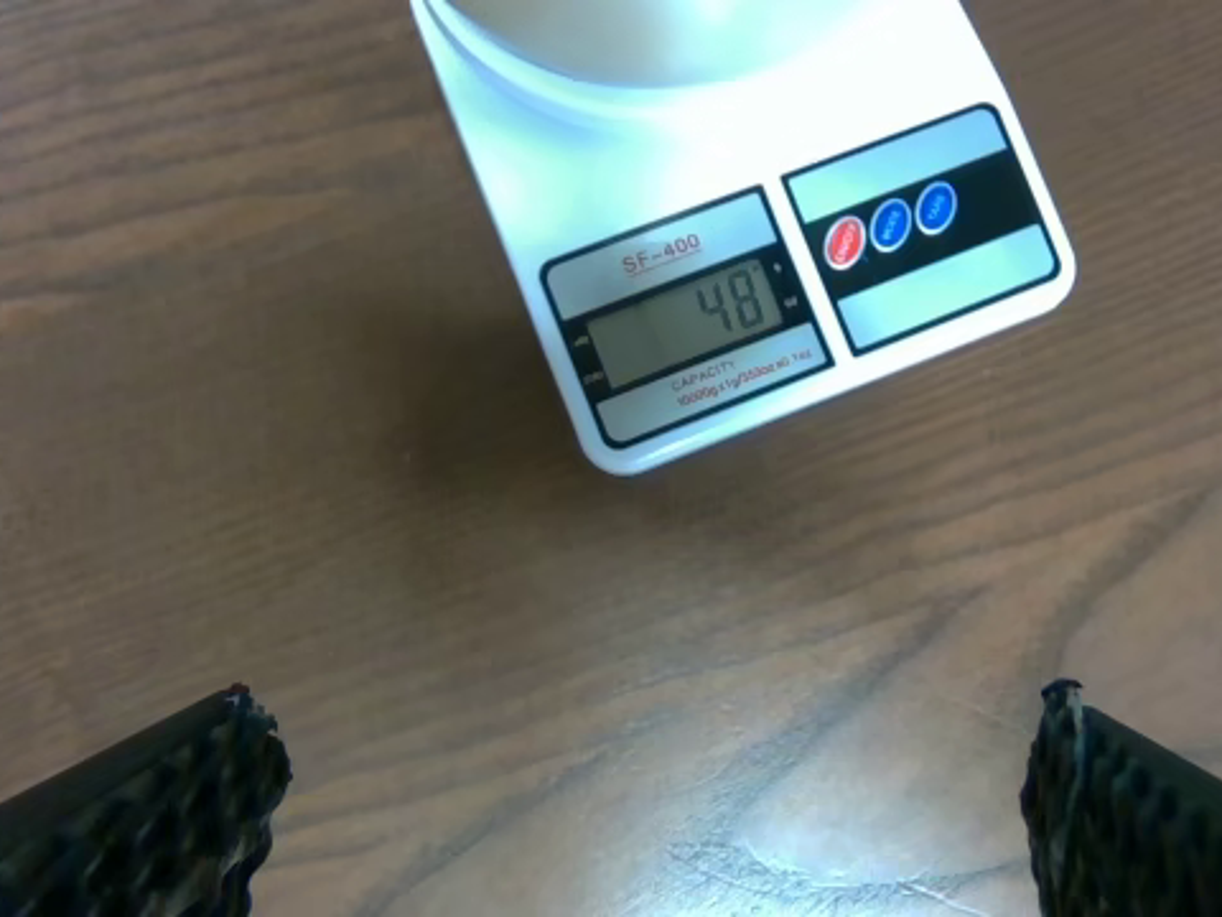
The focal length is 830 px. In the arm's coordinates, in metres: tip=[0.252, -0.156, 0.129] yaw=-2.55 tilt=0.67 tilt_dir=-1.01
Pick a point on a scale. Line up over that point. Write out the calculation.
Scale: at (782, 225)
Spot straight below the gripper: (639, 685)
Offset right in the picture ≈ 0.038 m
Offset up in the picture ≈ 0.126 m
Picture right, in the arm's axes = (cos(yaw), sin(yaw)) = (cos(-2.55), sin(-2.55)) = (-0.830, -0.558)
Picture up, in the arm's axes = (-sin(yaw), cos(yaw)) = (0.558, -0.830)
Move = offset right * picture right + offset up * picture up = 0.038 * (-0.830, -0.558) + 0.126 * (0.558, -0.830) = (0.039, -0.126) m
Target = tip + move = (0.252, -0.156) + (0.039, -0.126) = (0.291, -0.282) m
Length of the move = sqrt(0.039^2 + (-0.126)^2) = 0.132 m
Lined up before moving (within 0.02 m)? 0.132 >= 0.02, so no
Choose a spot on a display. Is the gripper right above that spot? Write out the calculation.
Display: at (714, 309)
Spot straight below the gripper: (639, 685)
Offset right in the picture ≈ 0.019 m
Offset up in the picture ≈ 0.102 m
Picture right, in the arm's axes = (cos(yaw), sin(yaw)) = (cos(-2.55), sin(-2.55)) = (-0.830, -0.558)
Picture up, in the arm's axes = (-sin(yaw), cos(yaw)) = (0.558, -0.830)
Move = offset right * picture right + offset up * picture up = 0.019 * (-0.830, -0.558) + 0.102 * (0.558, -0.830) = (0.041, -0.095) m
Target = tip + move = (0.252, -0.156) + (0.041, -0.095) = (0.293, -0.251) m
Length of the move = sqrt(0.041^2 + (-0.095)^2) = 0.103 m
Lined up (within 0.02 m)? 0.103 >= 0.02, so no
